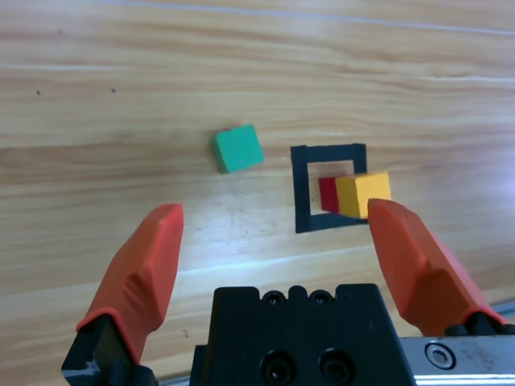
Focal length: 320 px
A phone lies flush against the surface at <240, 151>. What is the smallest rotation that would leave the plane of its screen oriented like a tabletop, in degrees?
0
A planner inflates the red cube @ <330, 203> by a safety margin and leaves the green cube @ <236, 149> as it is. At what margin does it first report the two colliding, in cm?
8.5
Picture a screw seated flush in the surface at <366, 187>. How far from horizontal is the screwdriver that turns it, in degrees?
90
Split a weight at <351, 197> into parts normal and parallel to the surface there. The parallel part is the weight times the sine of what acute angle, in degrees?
90
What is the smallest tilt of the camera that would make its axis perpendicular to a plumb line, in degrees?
74
